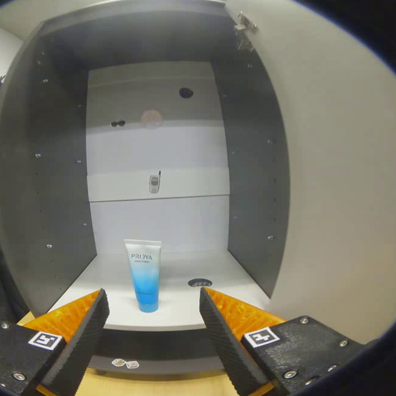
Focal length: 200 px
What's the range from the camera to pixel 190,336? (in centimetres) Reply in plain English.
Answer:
From the viewpoint of this photo, pixel 190,336 is 21.7 cm away.
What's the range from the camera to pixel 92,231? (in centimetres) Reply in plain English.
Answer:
From the viewpoint of this photo, pixel 92,231 is 42.4 cm away.
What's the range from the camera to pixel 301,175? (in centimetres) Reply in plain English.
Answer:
From the viewpoint of this photo, pixel 301,175 is 19.1 cm away.
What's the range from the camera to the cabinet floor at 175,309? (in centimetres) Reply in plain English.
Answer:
From the viewpoint of this photo, the cabinet floor at 175,309 is 24.9 cm away.
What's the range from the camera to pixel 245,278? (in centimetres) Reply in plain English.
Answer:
From the viewpoint of this photo, pixel 245,278 is 34.4 cm away.
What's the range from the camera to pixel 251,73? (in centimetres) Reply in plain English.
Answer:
From the viewpoint of this photo, pixel 251,73 is 25.2 cm away.
